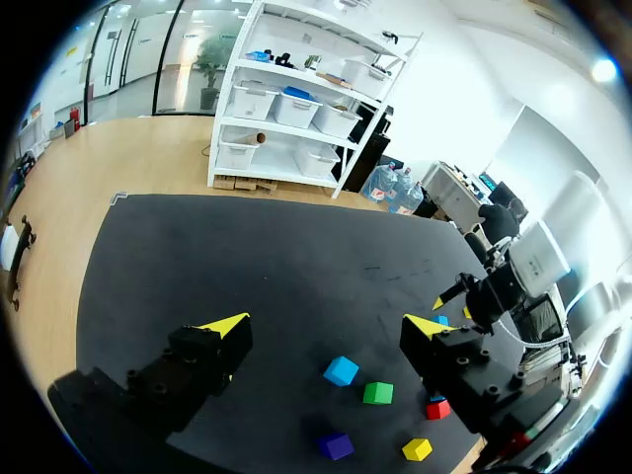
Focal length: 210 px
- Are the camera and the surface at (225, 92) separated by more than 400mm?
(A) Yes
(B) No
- A
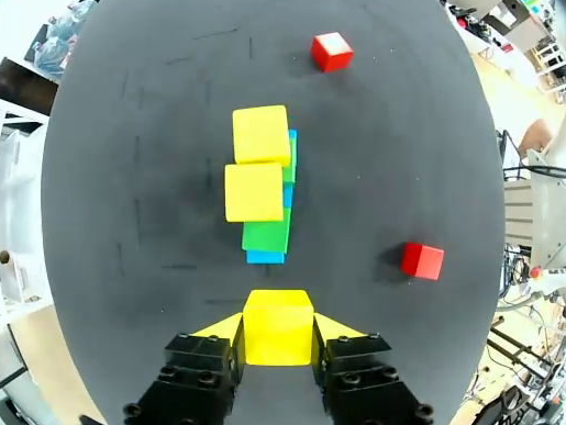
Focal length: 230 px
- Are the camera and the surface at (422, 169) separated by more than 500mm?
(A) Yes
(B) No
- B
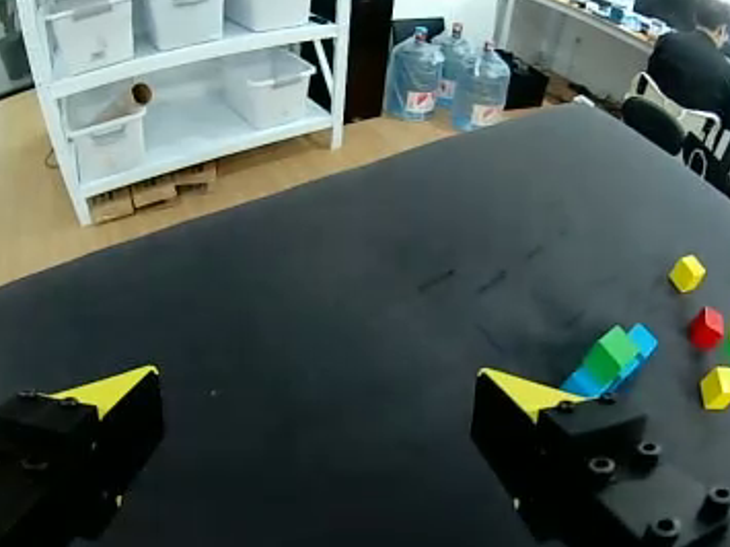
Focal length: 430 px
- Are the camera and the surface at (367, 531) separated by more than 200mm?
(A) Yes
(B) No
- A
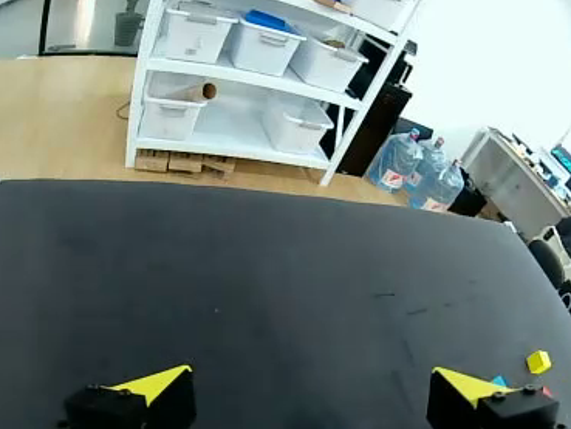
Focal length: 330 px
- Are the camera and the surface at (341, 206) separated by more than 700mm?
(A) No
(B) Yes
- A
